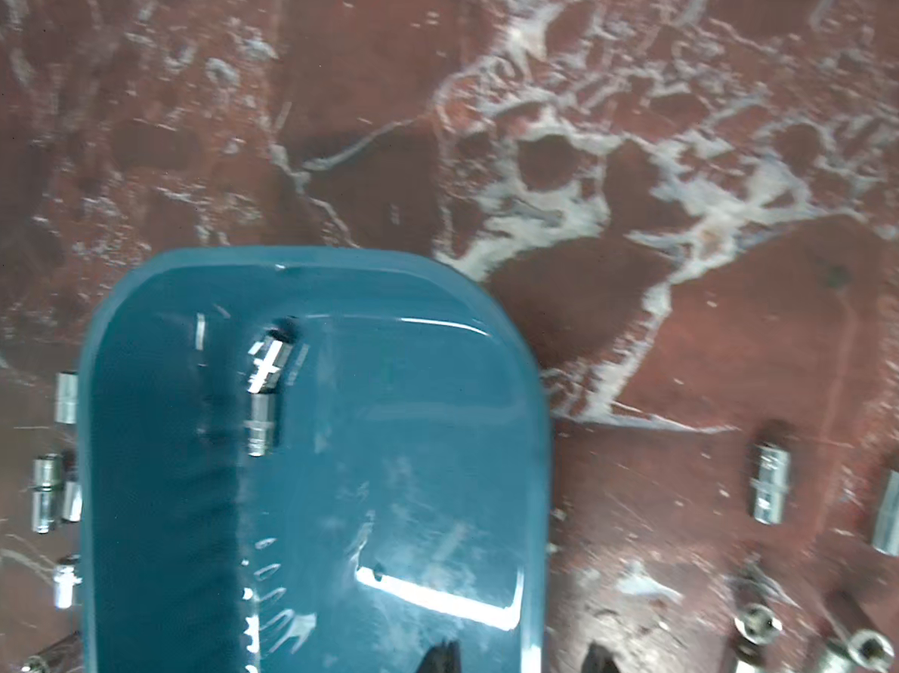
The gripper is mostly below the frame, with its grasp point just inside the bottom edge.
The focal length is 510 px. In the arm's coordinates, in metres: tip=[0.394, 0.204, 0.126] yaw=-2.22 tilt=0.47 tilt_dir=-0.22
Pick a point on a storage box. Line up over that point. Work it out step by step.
Storage box: at (162, 485)
Where the gripper would land: (552, 572)
Offset right in the picture ~ -0.160 m
Offset up in the picture ~ 0.008 m
Picture right, in the arm's axes = (cos(yaw), sin(yaw)) = (cos(-2.22), sin(-2.22)) = (-0.605, -0.797)
Picture up, in the arm's axes = (-sin(yaw), cos(yaw)) = (0.797, -0.605)
Move = offset right * picture right + offset up * picture up = -0.160 * (-0.605, -0.797) + 0.008 * (0.797, -0.605) = (0.103, 0.123) m
Goal = tip + move = (0.394, 0.204) + (0.103, 0.123) = (0.497, 0.327) m
Distance to move = sqrt(0.103**2 + 0.123**2) = 0.160 m
Lined up before the move (within 0.02 m)? 0.160 >= 0.02, so no
